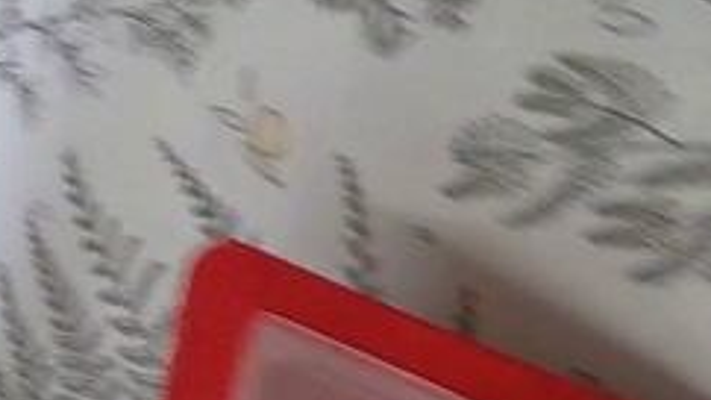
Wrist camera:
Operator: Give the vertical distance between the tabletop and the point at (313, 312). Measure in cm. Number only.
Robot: 2.6
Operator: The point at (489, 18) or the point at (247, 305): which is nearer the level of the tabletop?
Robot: point at (489, 18)
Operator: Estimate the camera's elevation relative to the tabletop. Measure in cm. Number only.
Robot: 12.0
